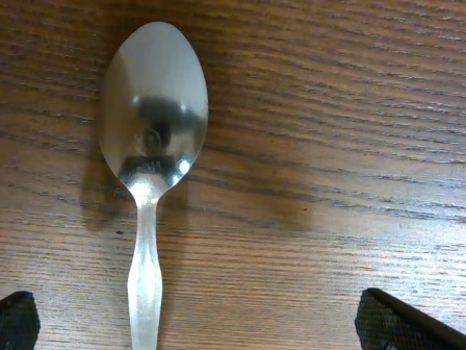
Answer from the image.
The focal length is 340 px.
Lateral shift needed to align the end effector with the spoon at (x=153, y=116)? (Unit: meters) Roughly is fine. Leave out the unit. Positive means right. -0.01
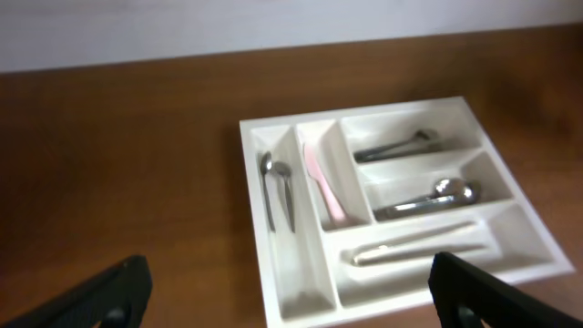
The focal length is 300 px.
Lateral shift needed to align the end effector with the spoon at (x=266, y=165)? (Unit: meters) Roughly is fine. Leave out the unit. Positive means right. -0.04
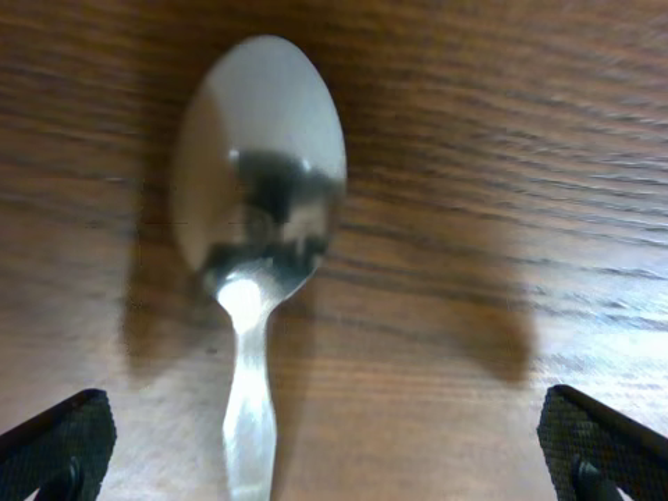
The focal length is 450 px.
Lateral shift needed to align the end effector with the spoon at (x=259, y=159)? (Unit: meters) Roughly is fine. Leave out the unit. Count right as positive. -0.01
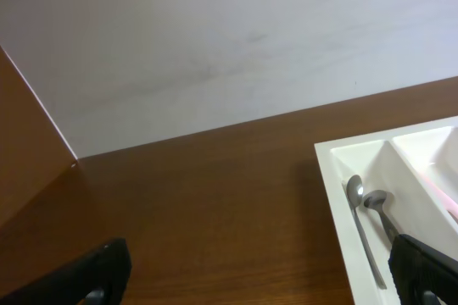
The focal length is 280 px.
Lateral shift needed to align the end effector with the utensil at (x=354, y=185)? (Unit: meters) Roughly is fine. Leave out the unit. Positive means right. 0.11
